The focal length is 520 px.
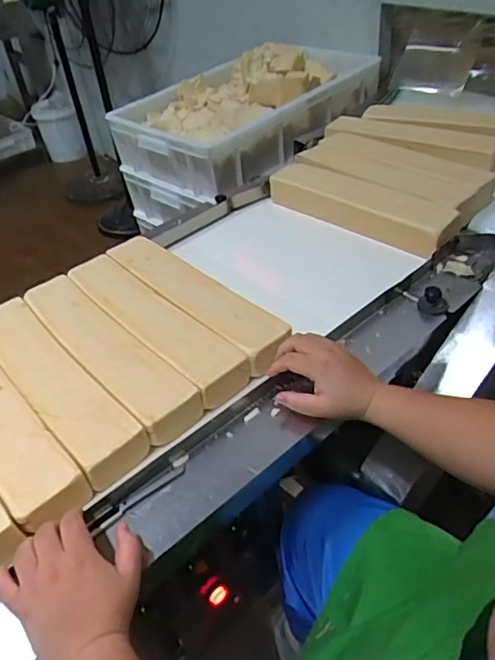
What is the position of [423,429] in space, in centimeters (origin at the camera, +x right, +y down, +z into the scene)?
(19.0, 10.8, 56.6)

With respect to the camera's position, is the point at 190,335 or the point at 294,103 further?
the point at 294,103

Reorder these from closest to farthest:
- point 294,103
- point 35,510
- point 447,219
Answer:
point 35,510, point 447,219, point 294,103

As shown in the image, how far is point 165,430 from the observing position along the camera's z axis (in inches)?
24.79

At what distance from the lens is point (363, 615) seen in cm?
57.3

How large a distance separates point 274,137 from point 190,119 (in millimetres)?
231

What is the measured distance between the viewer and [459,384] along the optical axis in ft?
3.428

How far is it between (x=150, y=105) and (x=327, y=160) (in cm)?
57.8

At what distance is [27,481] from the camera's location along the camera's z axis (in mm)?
552

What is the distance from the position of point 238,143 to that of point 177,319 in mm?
585

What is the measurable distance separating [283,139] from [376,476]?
0.813m

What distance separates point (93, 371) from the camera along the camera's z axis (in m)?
0.665

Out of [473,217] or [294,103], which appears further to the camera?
[294,103]

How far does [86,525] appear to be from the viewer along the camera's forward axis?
511mm

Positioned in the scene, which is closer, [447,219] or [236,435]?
[236,435]

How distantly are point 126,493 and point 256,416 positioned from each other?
174mm

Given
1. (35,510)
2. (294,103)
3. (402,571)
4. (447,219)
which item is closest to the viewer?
(35,510)

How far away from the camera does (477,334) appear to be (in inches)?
38.17

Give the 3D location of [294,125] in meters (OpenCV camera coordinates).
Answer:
(0.110, -0.481, 1.234)

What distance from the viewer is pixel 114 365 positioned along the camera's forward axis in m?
0.670

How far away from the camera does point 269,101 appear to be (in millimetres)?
1310

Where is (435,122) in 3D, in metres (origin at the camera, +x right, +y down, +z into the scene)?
(0.411, -0.456, 1.150)

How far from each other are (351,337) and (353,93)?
893 millimetres
